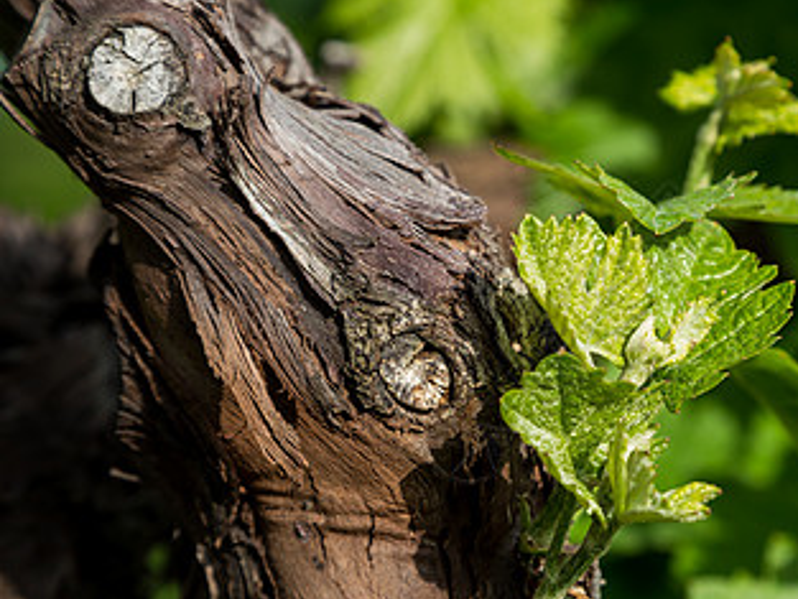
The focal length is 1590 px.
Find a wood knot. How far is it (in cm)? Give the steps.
Pixel: (136, 70)
Edges: (87, 82), (182, 62)
Span in the image = √((182 - 87)² + (82 - 62)²) = 97 px
Actual span ≈ 1.6 cm
Depth = focal length × actual span / span in the image = 1590 × 1.6 / 97 = 26.2 cm
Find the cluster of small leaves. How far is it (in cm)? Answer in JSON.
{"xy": [661, 330], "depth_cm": 26.2}
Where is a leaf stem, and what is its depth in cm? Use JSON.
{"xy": [564, 579], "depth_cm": 26.5}
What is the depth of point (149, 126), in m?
0.258
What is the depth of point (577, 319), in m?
0.255
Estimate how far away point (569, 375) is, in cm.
24.9
